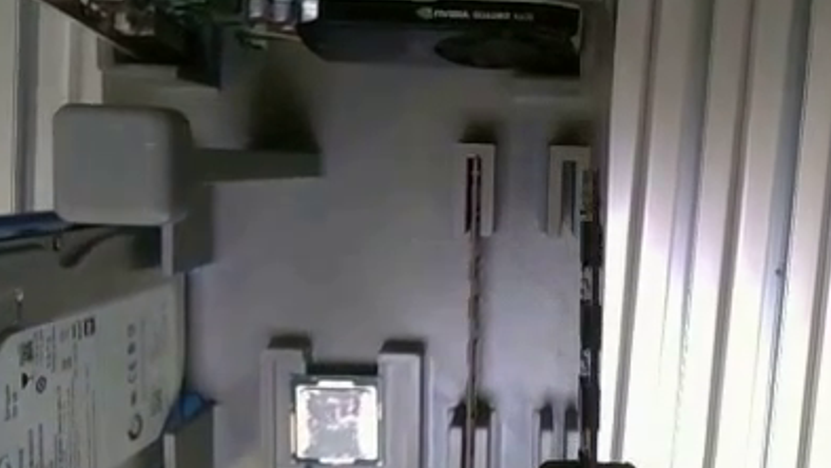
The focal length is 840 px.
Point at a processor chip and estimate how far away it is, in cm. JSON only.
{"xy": [334, 418], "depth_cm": 33.2}
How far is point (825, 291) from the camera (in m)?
0.345
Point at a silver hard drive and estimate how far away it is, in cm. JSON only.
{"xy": [34, 422], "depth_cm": 24.3}
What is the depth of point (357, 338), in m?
0.340
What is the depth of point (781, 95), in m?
0.336
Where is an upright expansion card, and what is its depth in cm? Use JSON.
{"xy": [342, 11], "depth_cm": 25.7}
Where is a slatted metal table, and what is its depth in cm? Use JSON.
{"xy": [804, 245], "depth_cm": 34.3}
